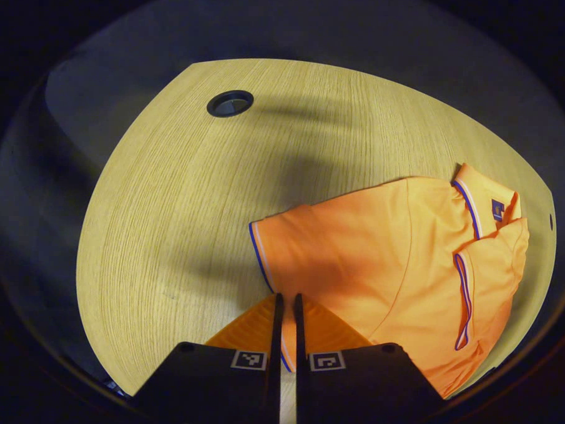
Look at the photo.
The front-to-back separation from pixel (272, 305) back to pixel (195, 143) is 6cm.
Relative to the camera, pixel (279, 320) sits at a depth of 10cm.
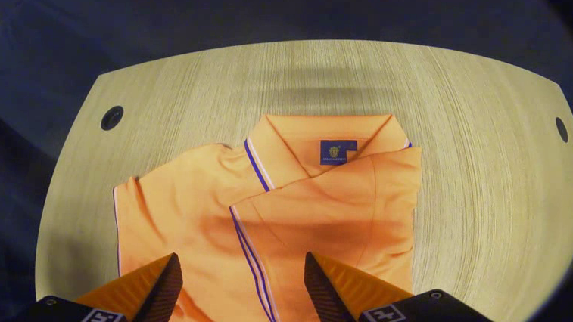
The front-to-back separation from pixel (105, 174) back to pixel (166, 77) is 6cm.
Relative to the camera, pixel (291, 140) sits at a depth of 26cm.
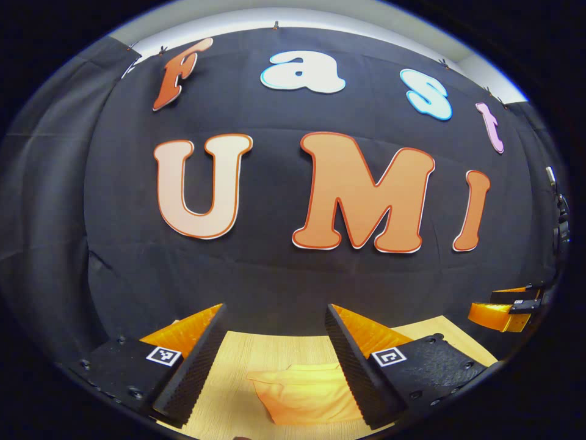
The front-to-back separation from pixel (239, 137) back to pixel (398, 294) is 8cm.
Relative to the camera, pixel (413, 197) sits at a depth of 48cm.
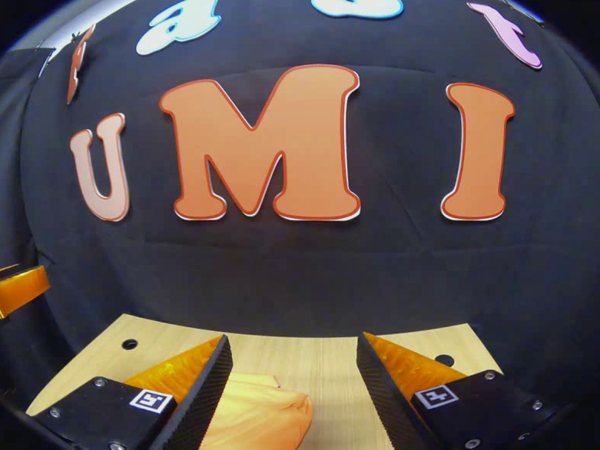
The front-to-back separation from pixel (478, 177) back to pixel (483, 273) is 8cm.
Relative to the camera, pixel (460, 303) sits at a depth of 47cm.
